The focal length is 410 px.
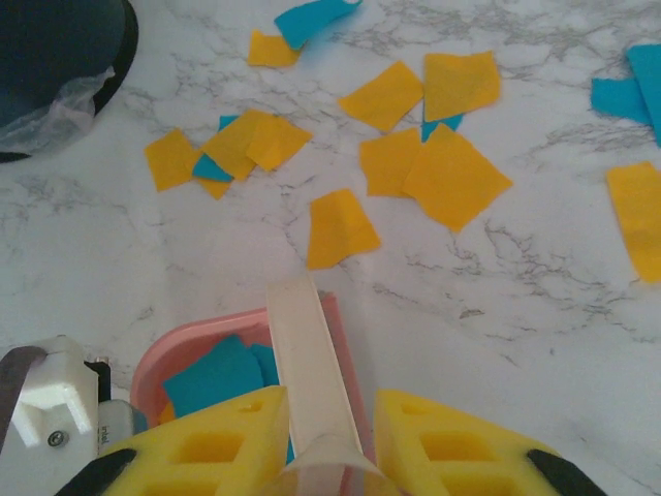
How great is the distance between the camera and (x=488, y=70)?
0.308 meters

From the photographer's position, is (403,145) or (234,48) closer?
(403,145)

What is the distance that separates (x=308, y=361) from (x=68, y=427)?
0.082m

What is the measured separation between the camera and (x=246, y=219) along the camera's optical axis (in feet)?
1.001

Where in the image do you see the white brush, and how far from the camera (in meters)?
(305,362), 0.151 meters

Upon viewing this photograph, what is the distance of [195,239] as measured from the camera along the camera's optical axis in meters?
0.308

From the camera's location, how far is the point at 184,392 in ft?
0.795

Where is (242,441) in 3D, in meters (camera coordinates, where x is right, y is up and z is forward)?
(-0.015, -0.032, 0.068)

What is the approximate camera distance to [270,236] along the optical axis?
0.972ft

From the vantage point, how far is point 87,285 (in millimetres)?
314

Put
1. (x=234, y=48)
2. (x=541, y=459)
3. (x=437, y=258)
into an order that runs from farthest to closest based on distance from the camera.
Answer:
(x=234, y=48) > (x=437, y=258) > (x=541, y=459)

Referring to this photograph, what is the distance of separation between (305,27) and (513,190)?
0.765 ft

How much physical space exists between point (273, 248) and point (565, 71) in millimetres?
250

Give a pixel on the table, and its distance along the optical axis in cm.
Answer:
(537, 320), 24.0 cm

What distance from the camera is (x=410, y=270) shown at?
0.267 metres

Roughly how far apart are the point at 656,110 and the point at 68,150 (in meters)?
0.468

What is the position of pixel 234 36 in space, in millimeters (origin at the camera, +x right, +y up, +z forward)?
(-89, 201, 378)

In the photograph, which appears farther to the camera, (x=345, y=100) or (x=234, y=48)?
(x=234, y=48)

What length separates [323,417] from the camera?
0.137 m
